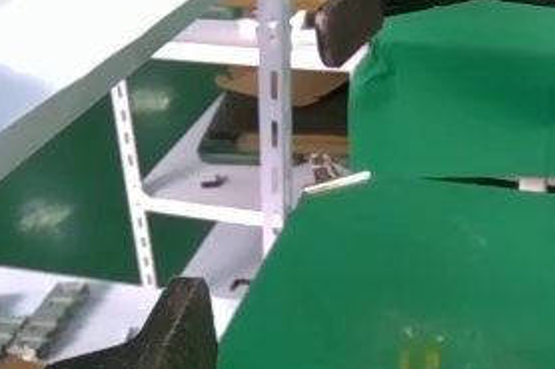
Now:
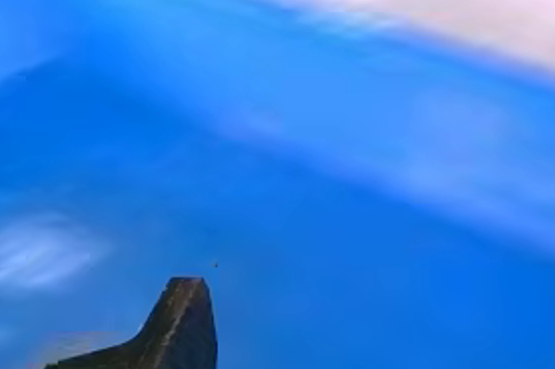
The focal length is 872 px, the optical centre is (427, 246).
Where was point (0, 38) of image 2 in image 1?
out of view
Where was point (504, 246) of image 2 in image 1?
out of view
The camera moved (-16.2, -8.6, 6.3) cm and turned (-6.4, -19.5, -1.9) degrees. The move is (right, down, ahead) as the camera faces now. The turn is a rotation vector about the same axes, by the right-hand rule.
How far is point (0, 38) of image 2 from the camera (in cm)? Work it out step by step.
Match in image 1: out of view, so can't triangulate
Depth by eye ≈ 40.9 cm
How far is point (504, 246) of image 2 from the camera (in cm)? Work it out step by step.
Match in image 1: out of view, so can't triangulate
Depth by eye ≈ 35.3 cm
